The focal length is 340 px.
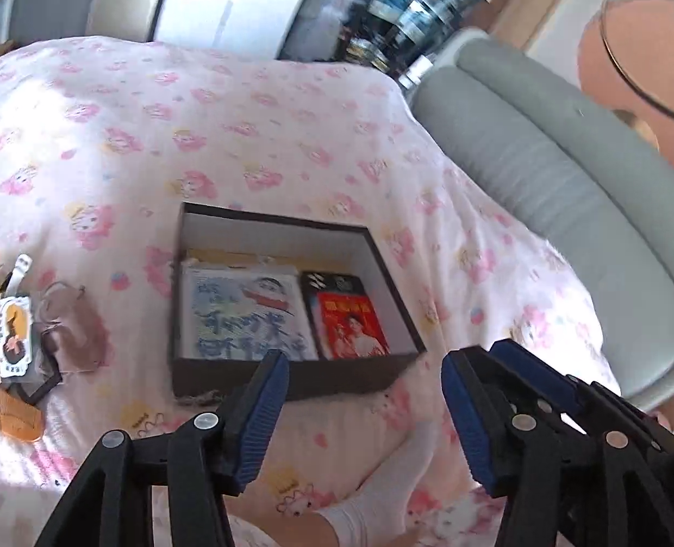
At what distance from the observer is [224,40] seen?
1.51m

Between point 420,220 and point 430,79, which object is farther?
point 430,79

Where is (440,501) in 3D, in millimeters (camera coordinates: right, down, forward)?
(135, 310, 364)

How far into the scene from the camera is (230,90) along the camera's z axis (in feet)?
2.86

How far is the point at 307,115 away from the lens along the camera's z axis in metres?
0.95

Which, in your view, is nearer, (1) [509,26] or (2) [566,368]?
(2) [566,368]

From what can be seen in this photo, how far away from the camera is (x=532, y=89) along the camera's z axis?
928mm

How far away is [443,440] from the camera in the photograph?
42.5 centimetres

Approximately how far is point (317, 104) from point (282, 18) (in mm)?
1060

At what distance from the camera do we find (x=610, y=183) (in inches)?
28.25

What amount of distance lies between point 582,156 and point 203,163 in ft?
3.46

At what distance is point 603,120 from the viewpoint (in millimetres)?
735

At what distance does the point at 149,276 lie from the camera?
16.87 inches

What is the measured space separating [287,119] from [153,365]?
777 mm

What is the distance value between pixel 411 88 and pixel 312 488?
1.58 m

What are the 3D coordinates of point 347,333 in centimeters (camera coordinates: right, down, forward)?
(1.5, 8.6, 47.8)

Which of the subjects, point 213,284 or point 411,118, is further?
point 411,118

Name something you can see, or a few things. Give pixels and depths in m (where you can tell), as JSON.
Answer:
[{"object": "black packet", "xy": [331, 280], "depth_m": 0.535}, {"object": "grey padded headboard", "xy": [554, 200], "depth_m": 0.819}, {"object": "dark open box", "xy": [288, 385]}, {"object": "pink patterned bedcover", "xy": [255, 108], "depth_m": 0.870}, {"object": "red card", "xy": [353, 328], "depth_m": 0.489}, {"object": "white sock", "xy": [380, 504]}]
